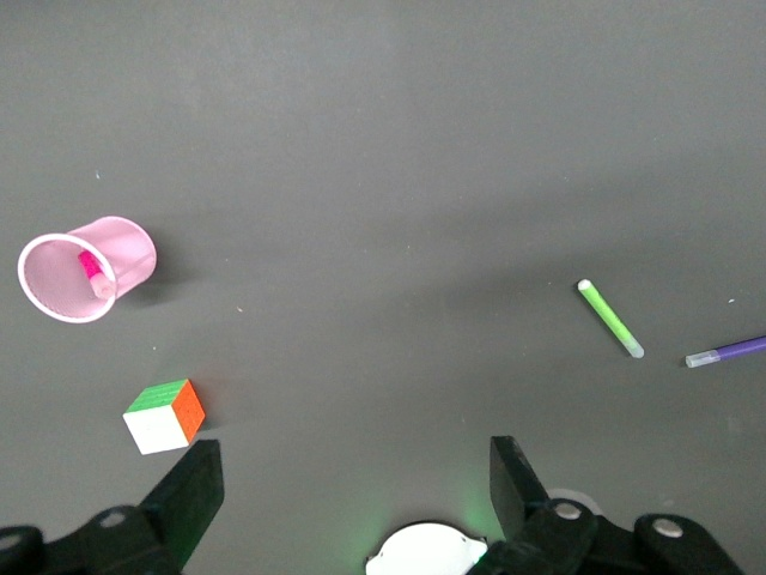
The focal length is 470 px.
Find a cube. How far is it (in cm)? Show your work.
Location: (163, 419)
Edge pixels: (157, 386), (171, 448)
Apparent size = sqrt((171 - 157)^2 + (448 - 386)^2) = 64 px
Real size: about 7.8 cm
Depth = focal length * real size / apparent size = 470 * 7.8 / 64 = 57.3 cm
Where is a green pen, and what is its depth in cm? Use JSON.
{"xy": [587, 288], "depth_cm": 54.7}
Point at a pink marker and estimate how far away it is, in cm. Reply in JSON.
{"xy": [102, 286], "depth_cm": 43.1}
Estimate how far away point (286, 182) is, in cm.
50.6
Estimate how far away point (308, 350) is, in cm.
58.0
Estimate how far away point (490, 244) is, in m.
0.536
